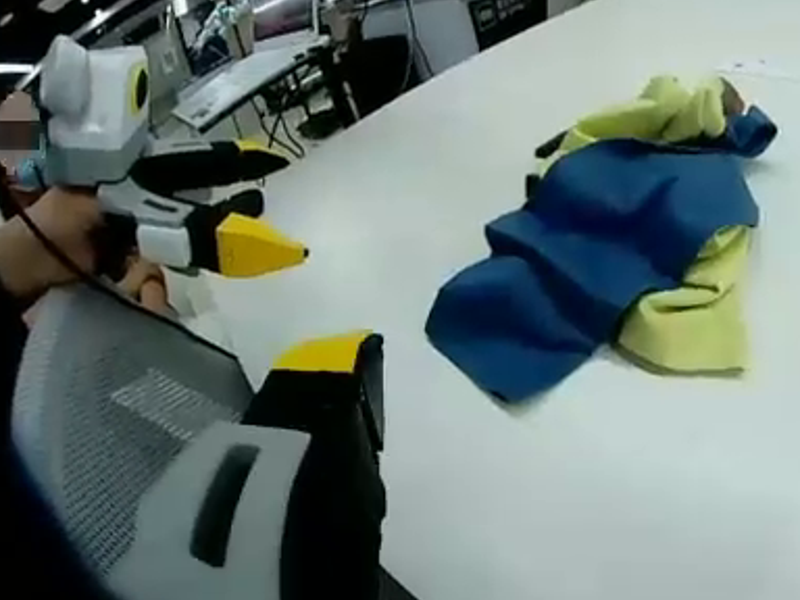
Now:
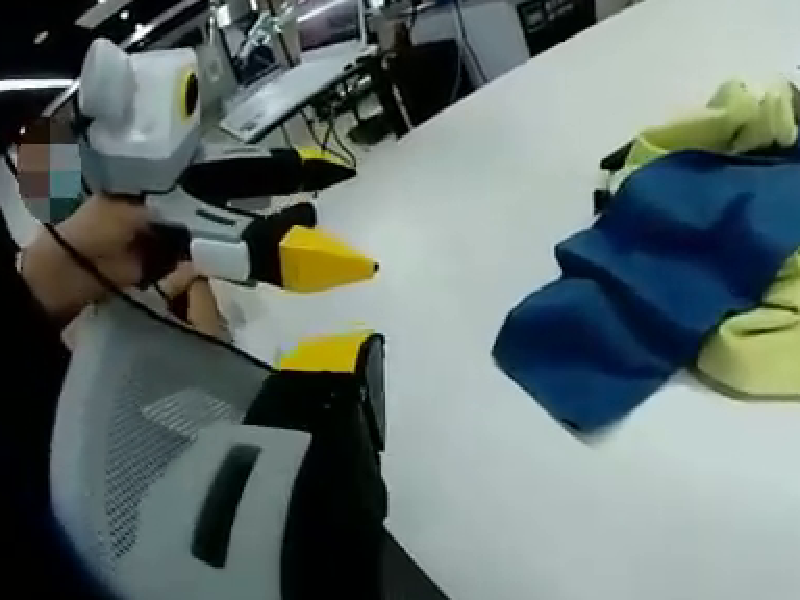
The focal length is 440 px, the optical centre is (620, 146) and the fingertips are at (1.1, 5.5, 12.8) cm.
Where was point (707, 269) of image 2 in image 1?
[630, 250]
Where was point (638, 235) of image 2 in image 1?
[565, 216]
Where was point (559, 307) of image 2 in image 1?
[488, 284]
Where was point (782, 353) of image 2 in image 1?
[702, 330]
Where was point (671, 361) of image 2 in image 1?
[595, 336]
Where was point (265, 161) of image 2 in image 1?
[207, 153]
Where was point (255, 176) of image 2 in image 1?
[198, 167]
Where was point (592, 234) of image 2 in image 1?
[522, 215]
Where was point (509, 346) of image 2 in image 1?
[440, 321]
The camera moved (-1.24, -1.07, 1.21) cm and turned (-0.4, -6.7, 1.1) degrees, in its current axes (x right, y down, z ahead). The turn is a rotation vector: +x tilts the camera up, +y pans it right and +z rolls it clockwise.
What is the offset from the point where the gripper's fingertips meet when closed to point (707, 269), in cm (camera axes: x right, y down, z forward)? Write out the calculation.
In image 1: (630, 250)
Lens distortion: too large to triangulate
Estimated depth ≈ 23.7 cm
Right of the camera ≈ 4.9 cm
Down from the camera ≈ 6.9 cm
From the fingertips = (right, down, depth) - fingertips = (4.9, 6.9, 23.7) - (1.1, 5.5, 12.8) = (3.8, 1.4, 10.9) cm
Would closing now pinch that exact spot? no
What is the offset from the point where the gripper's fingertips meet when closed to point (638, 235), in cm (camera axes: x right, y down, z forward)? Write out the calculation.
In image 1: (565, 216)
Lens distortion: small
Corrected for the turn = (565, 216) rotated by (0.4, 6.7, -1.1) degrees = (618, 213)
Shift in y = 213 - 235 = -22 px
Pixels from centre = 213 - 146 = 67 px
Depth = (focal length × move down - pixels from centre × move ahead) / shift = (440 × (-1.07) - 67 × 1.21) / (-22) = (-470.8 - 81.07) / (-22) = -551.87 / (-22) = 25.1 cm
Right of the camera = (x - centre x) × depth / focal length = (638 - 620) × 25.1 / 440 = 1.0 cm
Down from the camera = (y - centre y) × depth / focal length = (235 - 146) × 25.1 / 440 = 5.1 cm
From the fingertips = (right, down, depth) - fingertips = (1.0, 5.1, 25.1) - (1.1, 5.5, 12.8) = (-0.1, -0.4, 12.3) cm
Would closing now pinch that exact spot? no
